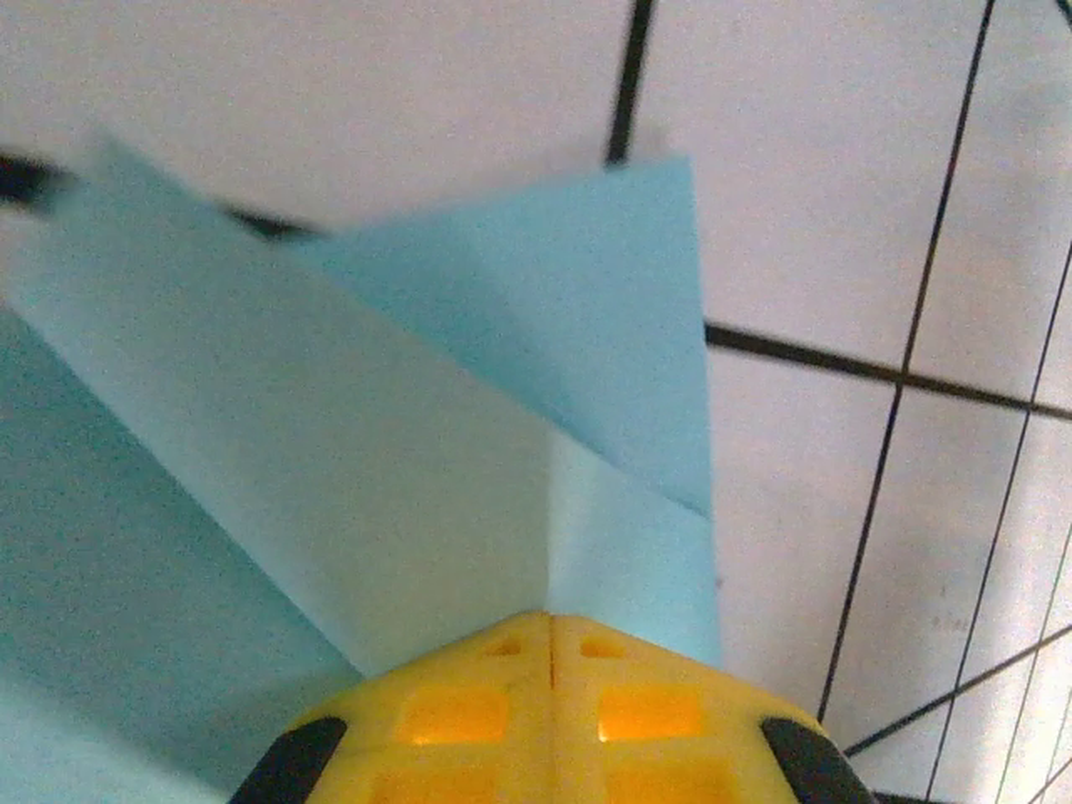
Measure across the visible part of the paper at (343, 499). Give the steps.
Physical size ≈ 3.1 cm
Endpoints: (286, 594), (436, 348)
Apparent size = sqrt((436 - 286)^2 + (594 - 348)^2) = 288 px
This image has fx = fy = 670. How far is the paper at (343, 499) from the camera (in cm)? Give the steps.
Depth = focal length * physical size / apparent size = 670 * 3.1 / 288 = 7.2 cm
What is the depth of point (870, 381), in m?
0.142
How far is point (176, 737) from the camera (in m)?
0.066
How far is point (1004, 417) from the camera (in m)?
0.201
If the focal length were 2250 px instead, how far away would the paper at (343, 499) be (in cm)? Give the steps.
Depth = focal length * physical size / apparent size = 2250 * 3.1 / 288 = 24.2 cm
